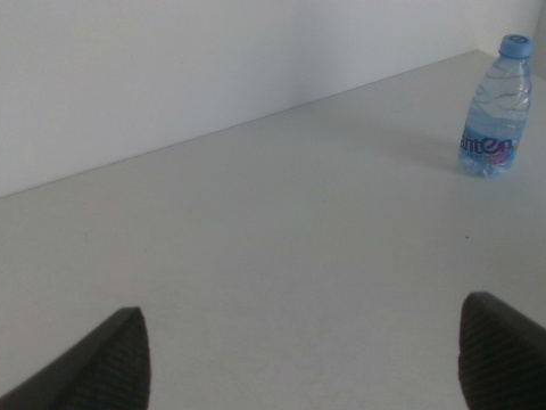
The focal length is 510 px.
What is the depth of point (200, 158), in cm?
67.9
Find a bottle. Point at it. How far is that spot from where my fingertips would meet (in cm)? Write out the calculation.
Where the fingertips would meet: at (313, 330), depth ≈ 11.9 cm
Bottle: at (501, 100), depth ≈ 56.6 cm
Ahead = object depth − fingertip depth = 56.6 − 11.9 = 44.7 cm
Right of the fingertips ≈ 21.9 cm
Down from the fingertips ≈ -14.5 cm
Straight-line distance = √(ahead² + right² + down²) = √(44.7² + 21.9² + (-14.5)²) = 51.8 cm
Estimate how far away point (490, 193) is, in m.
0.609
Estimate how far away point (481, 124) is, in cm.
59.2
